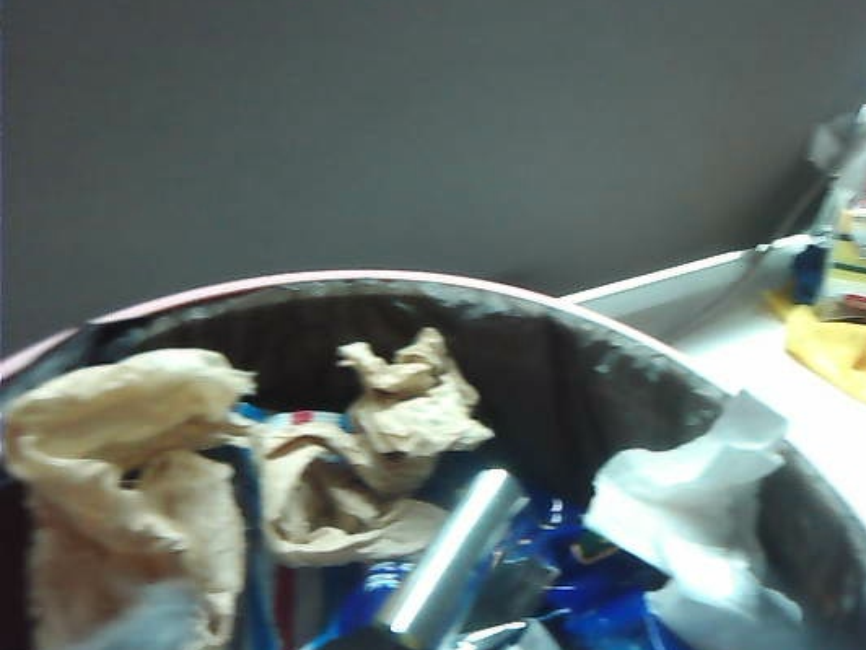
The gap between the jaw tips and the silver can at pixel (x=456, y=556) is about 3.1 in.
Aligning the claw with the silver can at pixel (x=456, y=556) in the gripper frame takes 0.4 in left and 2.1 in down.
